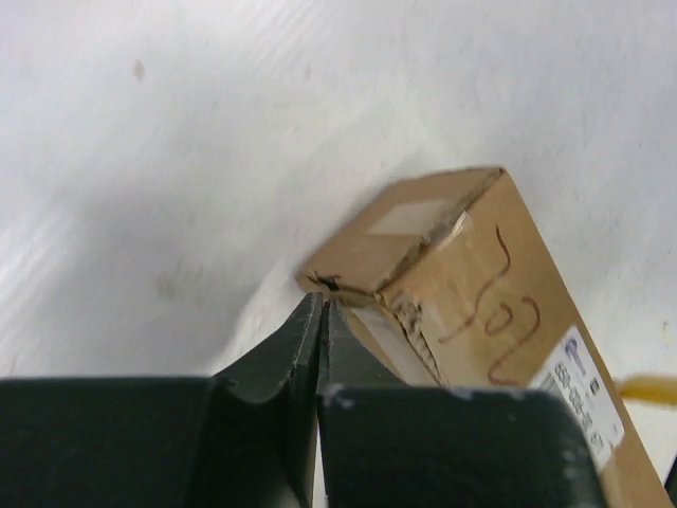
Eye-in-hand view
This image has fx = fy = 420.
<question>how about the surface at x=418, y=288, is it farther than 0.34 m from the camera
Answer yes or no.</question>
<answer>no</answer>
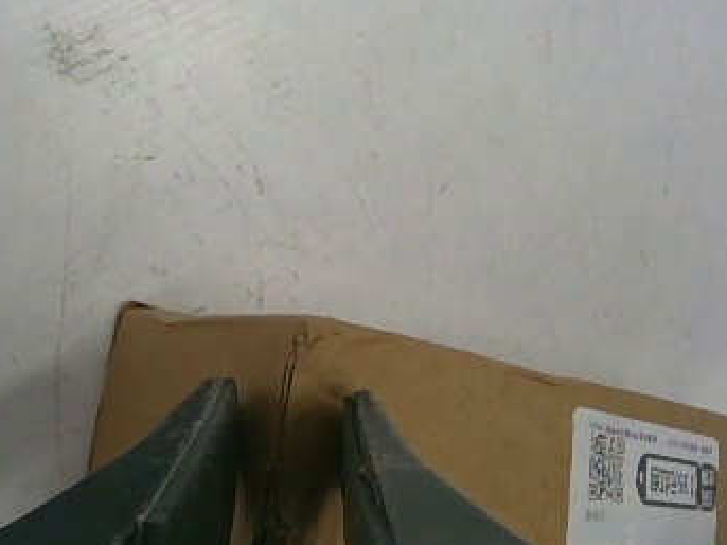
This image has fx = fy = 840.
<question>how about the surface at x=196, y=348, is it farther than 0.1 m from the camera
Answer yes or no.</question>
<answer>yes</answer>
